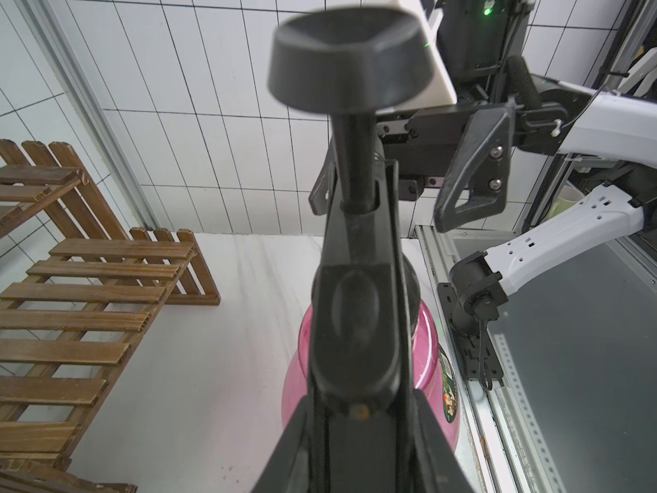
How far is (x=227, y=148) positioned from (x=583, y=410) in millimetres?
789

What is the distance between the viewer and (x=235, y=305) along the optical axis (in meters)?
0.546

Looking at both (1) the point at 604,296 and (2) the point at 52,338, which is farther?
(1) the point at 604,296

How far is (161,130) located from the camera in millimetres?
604

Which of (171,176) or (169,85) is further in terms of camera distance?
(171,176)

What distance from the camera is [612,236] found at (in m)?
0.353

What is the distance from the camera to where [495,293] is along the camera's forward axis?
405mm

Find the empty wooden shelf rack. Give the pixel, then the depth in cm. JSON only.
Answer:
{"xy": [69, 295], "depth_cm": 38.3}

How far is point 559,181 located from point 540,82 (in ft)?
1.502

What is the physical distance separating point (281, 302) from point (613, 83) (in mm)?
734

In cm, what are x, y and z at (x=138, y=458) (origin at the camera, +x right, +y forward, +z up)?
(-24.5, 37.9, -25.8)

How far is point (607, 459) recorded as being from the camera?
35.6 centimetres

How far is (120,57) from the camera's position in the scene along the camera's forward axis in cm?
53.1

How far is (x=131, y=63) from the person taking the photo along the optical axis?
21.09 inches

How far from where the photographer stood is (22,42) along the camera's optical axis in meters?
0.487

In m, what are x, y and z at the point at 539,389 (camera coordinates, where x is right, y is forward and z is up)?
(0.347, 0.426, -0.220)

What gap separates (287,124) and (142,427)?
1.758 ft

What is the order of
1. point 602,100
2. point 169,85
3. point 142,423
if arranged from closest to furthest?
point 602,100 → point 142,423 → point 169,85
